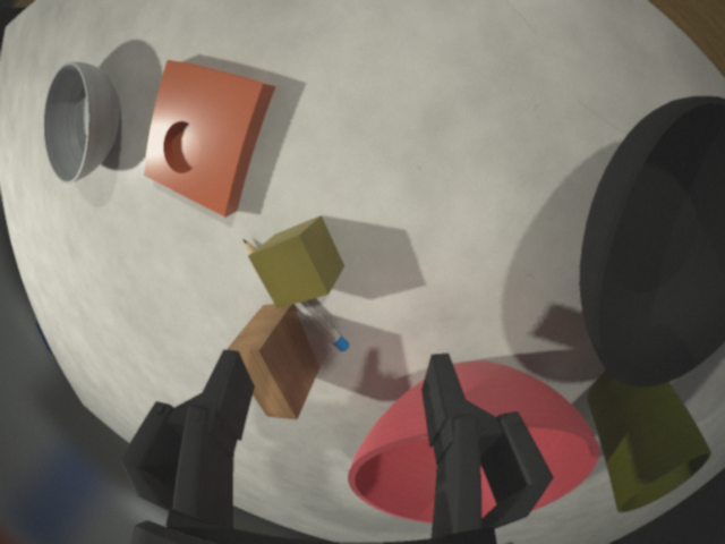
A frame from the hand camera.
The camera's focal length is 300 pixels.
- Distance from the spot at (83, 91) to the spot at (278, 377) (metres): 0.313
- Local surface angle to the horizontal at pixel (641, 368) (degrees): 82
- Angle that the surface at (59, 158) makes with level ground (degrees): 83
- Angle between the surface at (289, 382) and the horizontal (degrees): 90
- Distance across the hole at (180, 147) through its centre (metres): 0.035
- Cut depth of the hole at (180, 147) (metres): 0.009
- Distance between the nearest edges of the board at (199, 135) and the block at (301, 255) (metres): 0.032
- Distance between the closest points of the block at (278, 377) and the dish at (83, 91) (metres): 0.184
